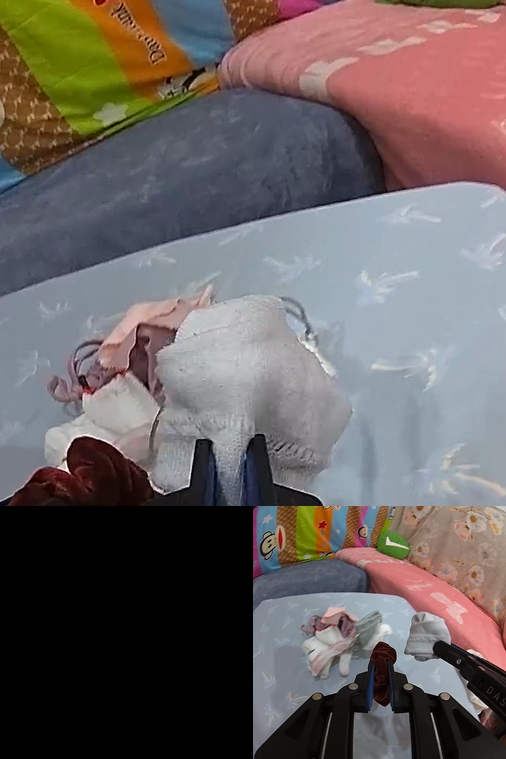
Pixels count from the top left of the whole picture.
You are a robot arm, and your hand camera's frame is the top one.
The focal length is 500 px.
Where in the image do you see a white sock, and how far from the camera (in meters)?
[252, 392], 0.118 meters

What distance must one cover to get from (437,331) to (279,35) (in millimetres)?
829

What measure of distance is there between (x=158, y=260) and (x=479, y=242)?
307 mm

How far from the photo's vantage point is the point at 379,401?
29.5cm

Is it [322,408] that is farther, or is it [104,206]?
[104,206]

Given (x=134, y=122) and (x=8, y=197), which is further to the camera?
(x=134, y=122)

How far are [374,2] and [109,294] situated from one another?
3.149ft

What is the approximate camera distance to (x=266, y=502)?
0.085 meters

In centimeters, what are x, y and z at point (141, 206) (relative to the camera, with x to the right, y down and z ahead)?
(-14.9, -6.5, 66.9)

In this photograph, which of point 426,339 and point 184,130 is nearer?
point 426,339

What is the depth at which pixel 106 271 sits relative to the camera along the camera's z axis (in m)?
0.520

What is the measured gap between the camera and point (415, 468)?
249mm

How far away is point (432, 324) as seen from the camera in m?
0.334

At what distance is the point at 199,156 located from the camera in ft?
2.465

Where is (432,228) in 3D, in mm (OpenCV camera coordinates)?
(157, -25, 425)

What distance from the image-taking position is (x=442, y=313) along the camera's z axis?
1.116 feet

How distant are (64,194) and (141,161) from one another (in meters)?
0.139

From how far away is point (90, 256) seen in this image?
0.626 metres
